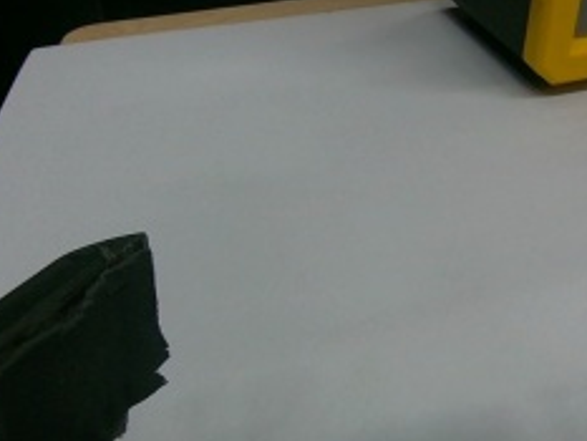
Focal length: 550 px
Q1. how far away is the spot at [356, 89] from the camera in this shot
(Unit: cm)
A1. 30.3 centimetres

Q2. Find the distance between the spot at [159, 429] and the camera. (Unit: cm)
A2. 15.9 centimetres

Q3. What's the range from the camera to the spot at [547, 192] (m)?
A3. 0.216 metres

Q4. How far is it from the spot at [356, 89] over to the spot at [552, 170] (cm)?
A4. 12.0 centimetres

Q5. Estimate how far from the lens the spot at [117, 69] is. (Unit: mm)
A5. 354 millimetres

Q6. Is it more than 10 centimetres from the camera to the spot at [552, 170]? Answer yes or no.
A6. yes

